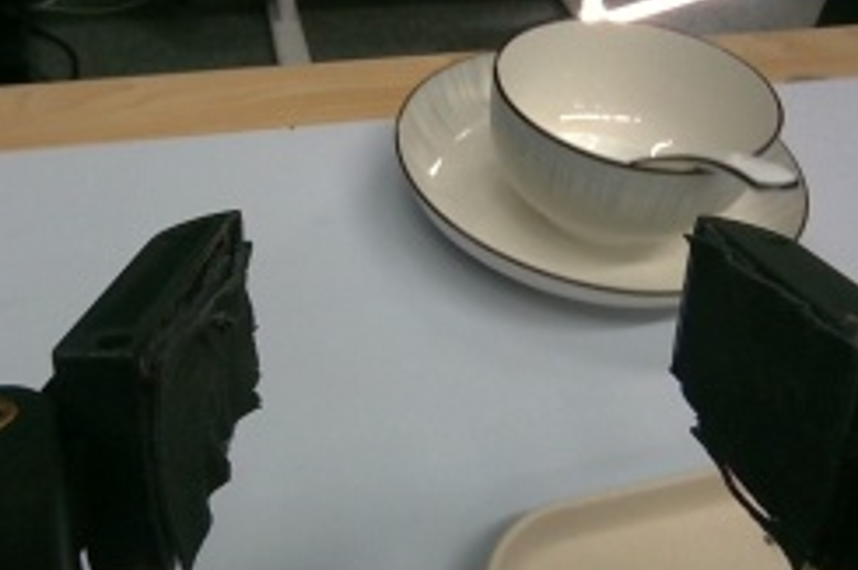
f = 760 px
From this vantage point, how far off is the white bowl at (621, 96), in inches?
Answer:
13.8
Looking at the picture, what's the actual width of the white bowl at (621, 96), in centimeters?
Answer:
10.8
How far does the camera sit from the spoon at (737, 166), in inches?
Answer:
10.4
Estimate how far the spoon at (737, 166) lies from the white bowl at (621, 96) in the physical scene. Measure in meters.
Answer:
0.096
